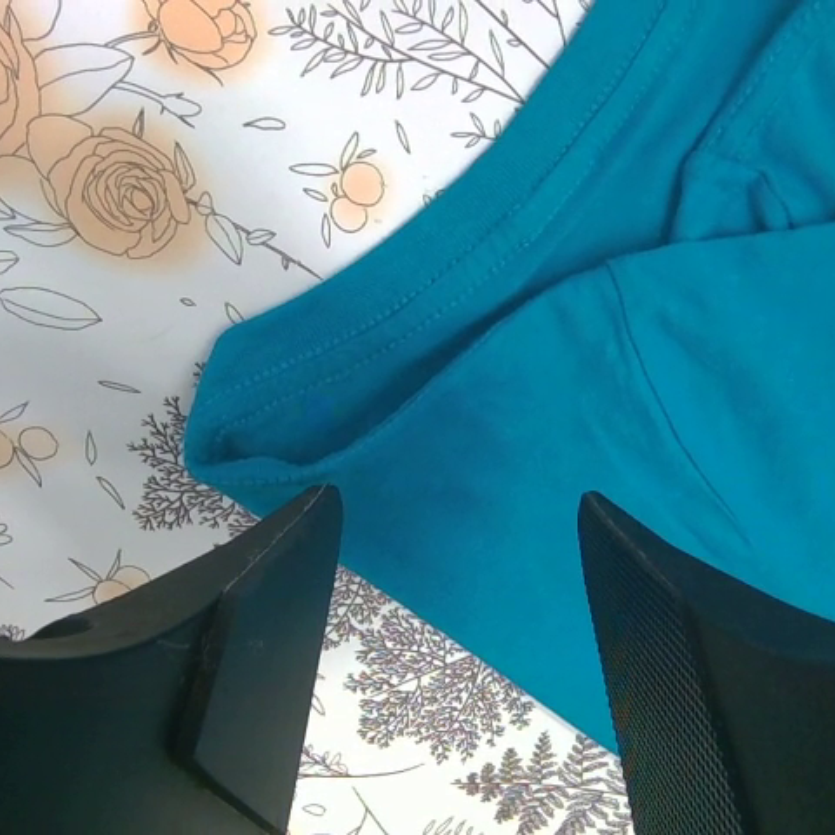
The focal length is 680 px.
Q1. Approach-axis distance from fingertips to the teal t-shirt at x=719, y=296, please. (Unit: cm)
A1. Close to 5.5 cm.

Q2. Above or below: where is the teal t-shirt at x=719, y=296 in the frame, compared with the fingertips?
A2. In the frame, the teal t-shirt at x=719, y=296 is above the fingertips.

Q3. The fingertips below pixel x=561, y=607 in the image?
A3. No.

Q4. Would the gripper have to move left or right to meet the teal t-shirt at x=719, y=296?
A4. Right!

